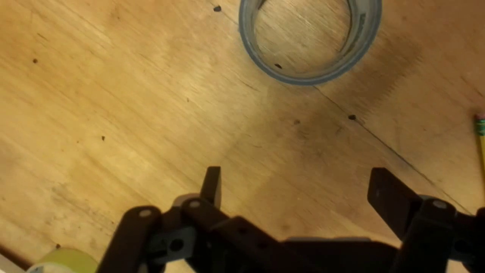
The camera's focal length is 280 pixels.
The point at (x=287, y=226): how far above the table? about 0.0 centimeters
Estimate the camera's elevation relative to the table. about 24.7 centimeters
